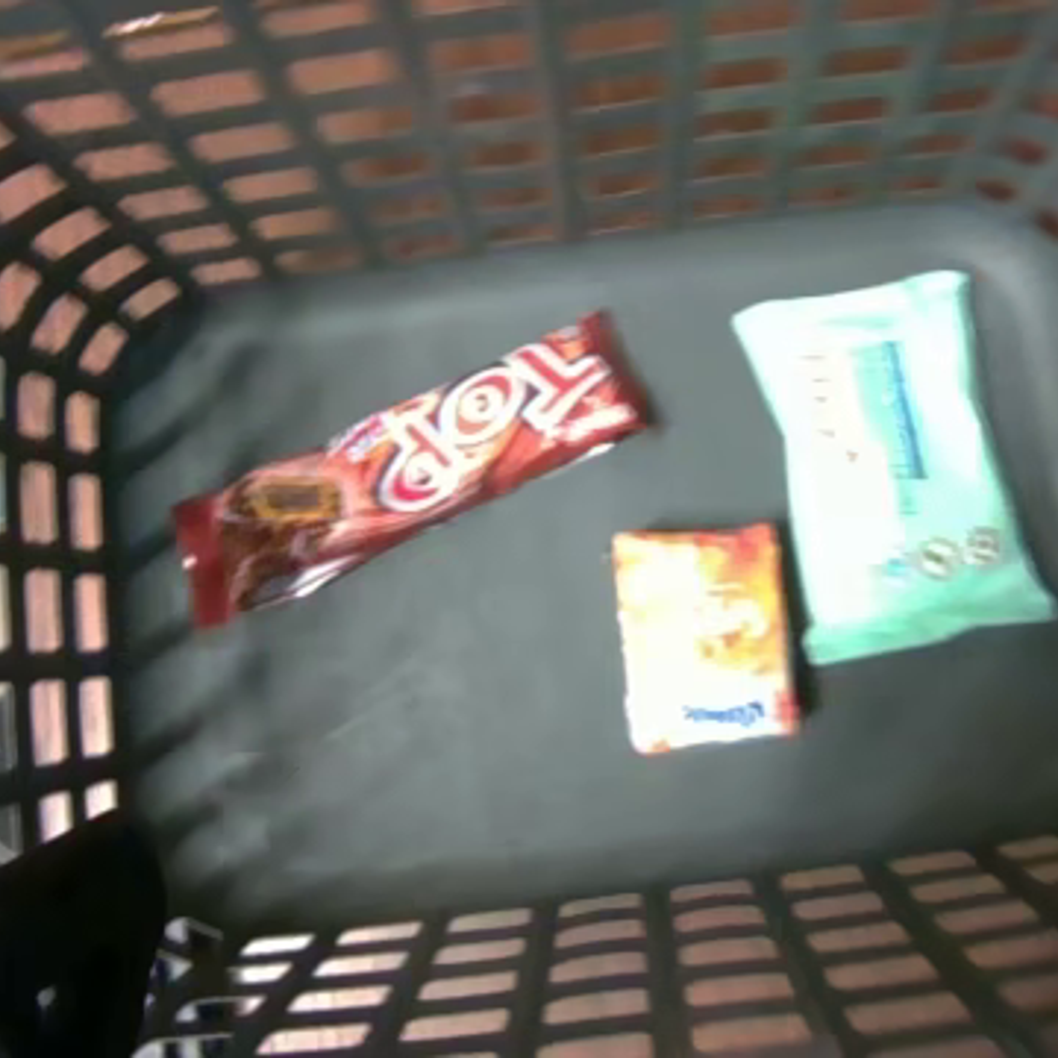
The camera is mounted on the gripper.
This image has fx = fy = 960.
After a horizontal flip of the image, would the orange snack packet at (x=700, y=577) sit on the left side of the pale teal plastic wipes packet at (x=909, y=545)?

No.

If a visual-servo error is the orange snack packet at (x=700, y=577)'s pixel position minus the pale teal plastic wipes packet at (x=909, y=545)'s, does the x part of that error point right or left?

Left.

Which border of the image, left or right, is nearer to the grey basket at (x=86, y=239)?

Left.

